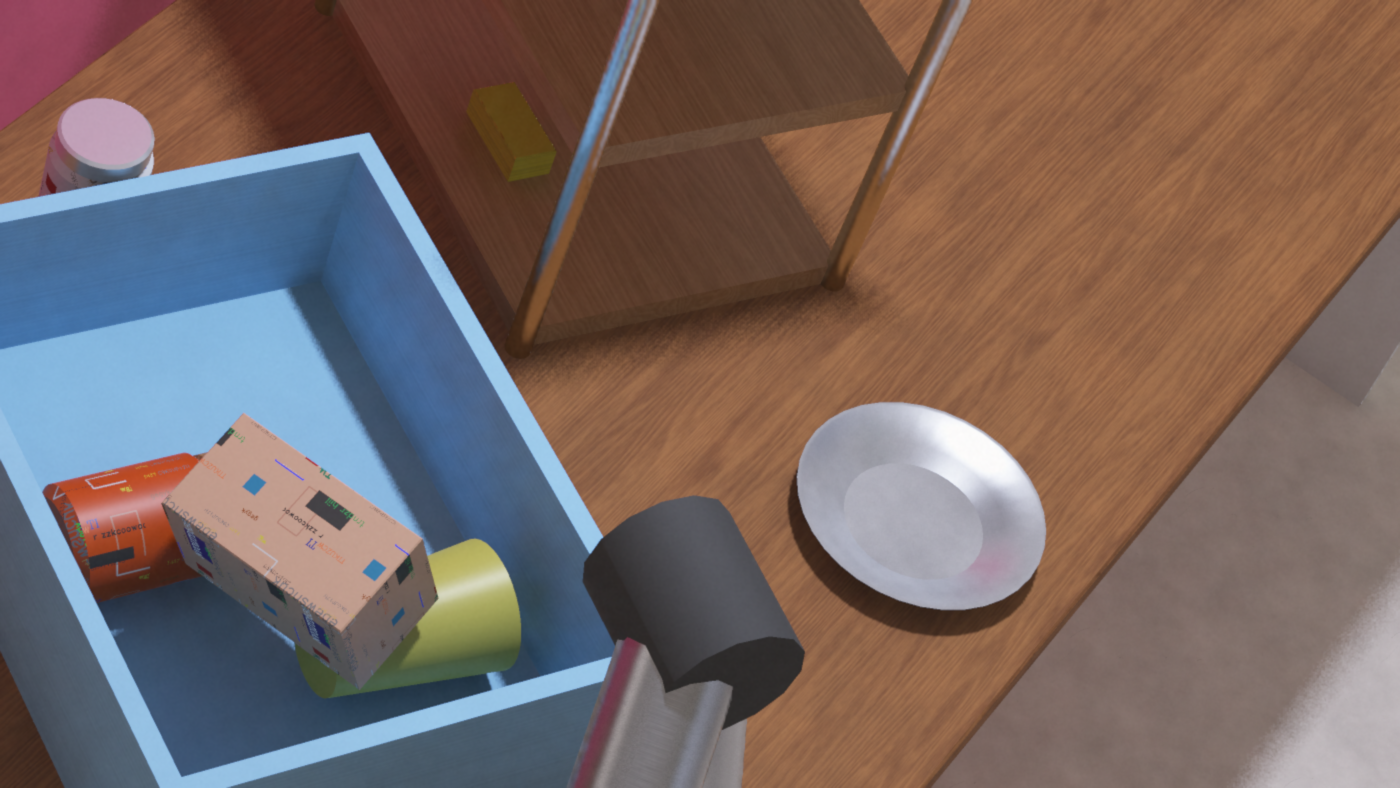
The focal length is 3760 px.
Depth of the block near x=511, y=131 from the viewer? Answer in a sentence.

The block near x=511, y=131 lies at roughly 2.38m from the camera.

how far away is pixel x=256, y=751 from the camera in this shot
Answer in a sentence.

The distance from the camera to pixel x=256, y=751 comes out to 2.08m.

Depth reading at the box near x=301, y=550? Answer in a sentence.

In this image, the depth of the box near x=301, y=550 is roughly 1.99m.

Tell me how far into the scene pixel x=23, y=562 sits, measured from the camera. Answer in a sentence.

In this image, the depth of pixel x=23, y=562 is roughly 2.01m.

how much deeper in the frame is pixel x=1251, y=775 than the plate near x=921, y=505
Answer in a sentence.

The camera's distance to pixel x=1251, y=775 is greater than its distance to the plate near x=921, y=505 by 0.84m.

